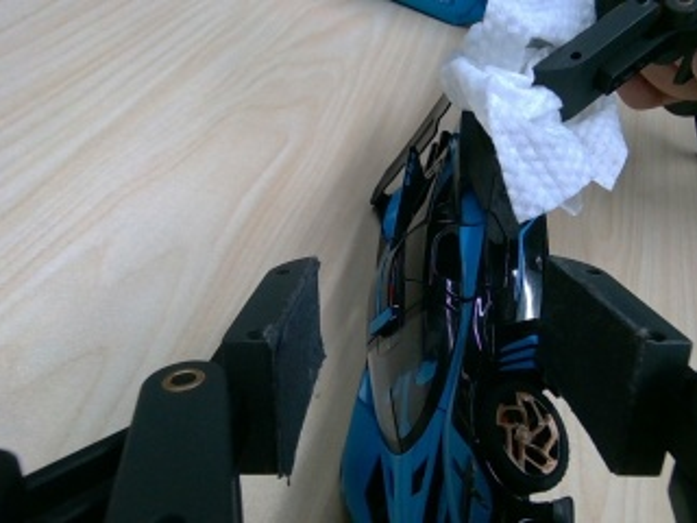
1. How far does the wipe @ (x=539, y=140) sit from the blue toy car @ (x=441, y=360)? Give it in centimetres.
6.0 centimetres.
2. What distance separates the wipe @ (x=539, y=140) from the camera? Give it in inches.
4.5 inches.
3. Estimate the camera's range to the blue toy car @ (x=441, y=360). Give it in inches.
4.1 inches.
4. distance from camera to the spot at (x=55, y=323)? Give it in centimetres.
14.9 centimetres.
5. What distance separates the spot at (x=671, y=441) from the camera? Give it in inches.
2.4 inches.
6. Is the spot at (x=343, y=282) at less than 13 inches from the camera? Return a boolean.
True
